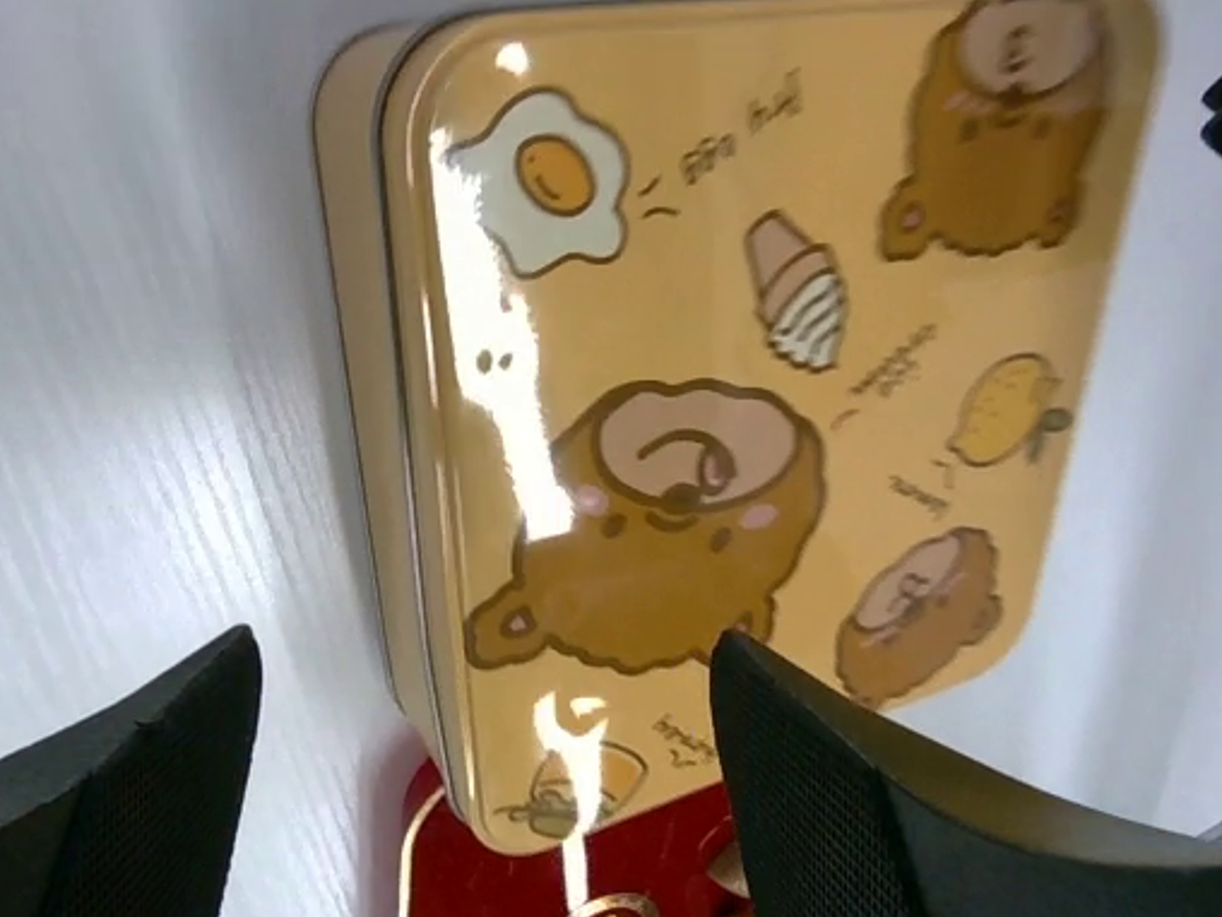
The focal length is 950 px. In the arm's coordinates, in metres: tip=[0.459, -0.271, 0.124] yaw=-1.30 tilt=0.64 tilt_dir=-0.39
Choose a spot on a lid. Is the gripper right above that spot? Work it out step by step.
Lid: pixel (751, 268)
Where the gripper would land: (315, 472)
Offset right in the image ≈ 0.077 m
Offset up in the image ≈ 0.052 m
Image right, in the arm's axes = (cos(yaw), sin(yaw)) = (cos(-1.30), sin(-1.30)) = (0.267, -0.964)
Image up, in the arm's axes = (-sin(yaw), cos(yaw)) = (0.964, 0.267)
Move = offset right × image right + offset up × image up = 0.077 × (0.267, -0.964) + 0.052 × (0.964, 0.267) = (0.071, -0.060) m
Goal = tip + move = (0.459, -0.271) + (0.071, -0.060) = (0.530, -0.331) m
Length of the move = √(0.071² + (-0.060)²) = 0.093 m
Lined up (within 0.02 m)? 0.093 ≥ 0.02, so no
